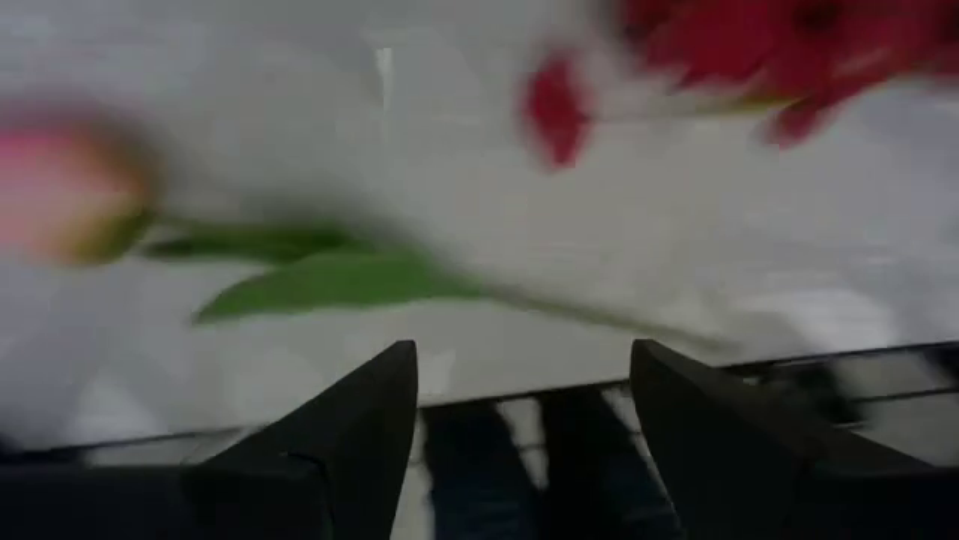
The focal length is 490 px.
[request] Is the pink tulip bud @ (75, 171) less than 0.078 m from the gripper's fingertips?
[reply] No.
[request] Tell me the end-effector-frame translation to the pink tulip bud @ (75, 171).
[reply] 0.134 m to the left, 0.035 m up and 0.051 m forward.
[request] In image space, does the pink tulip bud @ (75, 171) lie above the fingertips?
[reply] Yes.
